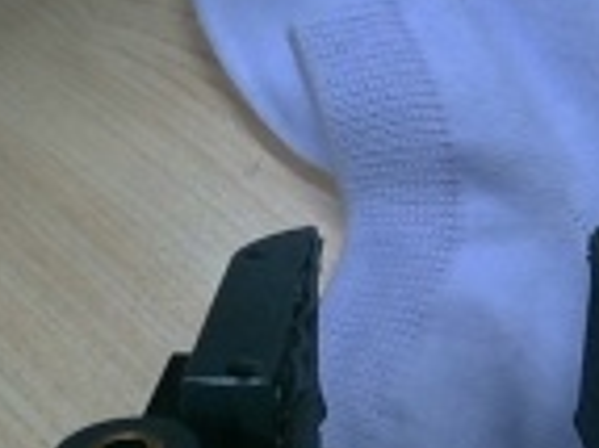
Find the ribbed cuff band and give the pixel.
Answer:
(391, 136)

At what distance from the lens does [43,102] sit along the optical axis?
164 millimetres

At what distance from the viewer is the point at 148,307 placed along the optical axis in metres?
0.141

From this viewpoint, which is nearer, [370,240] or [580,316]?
[580,316]

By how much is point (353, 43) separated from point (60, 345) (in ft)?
0.207

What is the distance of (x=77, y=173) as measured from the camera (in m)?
0.156

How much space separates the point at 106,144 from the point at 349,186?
0.046 m

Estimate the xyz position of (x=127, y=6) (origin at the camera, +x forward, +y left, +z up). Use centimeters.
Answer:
(17.4, 3.2, 4.1)

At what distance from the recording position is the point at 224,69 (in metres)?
0.164

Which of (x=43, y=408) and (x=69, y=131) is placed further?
(x=69, y=131)

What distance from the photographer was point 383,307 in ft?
0.401

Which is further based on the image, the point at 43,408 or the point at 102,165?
the point at 102,165

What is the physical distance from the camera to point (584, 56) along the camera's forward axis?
5.51 inches

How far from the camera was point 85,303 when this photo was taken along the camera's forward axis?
5.63 inches

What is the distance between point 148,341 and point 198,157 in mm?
33

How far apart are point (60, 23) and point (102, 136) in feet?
0.093

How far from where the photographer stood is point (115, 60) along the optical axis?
16.7 cm

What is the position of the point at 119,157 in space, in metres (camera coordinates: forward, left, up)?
(0.156, 0.030, 0.011)
